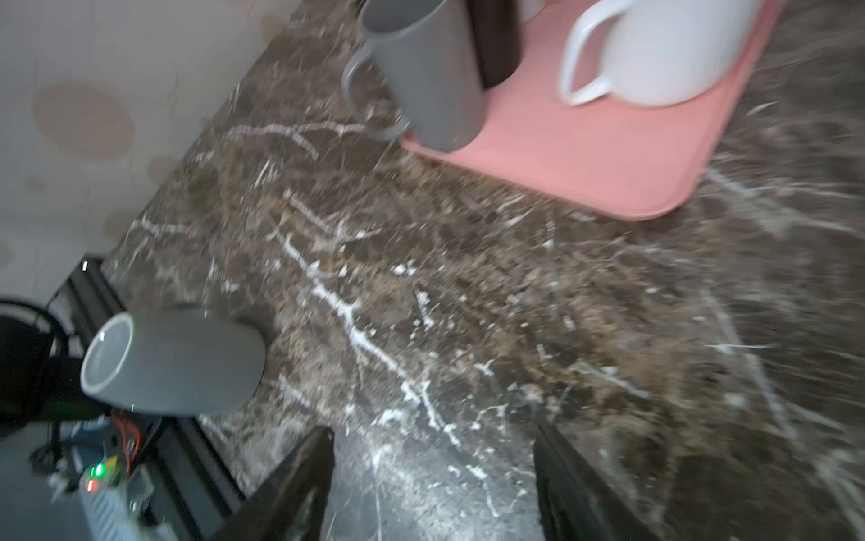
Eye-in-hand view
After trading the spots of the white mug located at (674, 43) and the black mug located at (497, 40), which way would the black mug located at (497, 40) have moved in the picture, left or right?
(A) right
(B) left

A

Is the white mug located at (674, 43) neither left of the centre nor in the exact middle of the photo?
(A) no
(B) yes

B

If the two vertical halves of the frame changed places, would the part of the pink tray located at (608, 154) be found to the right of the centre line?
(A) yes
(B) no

B

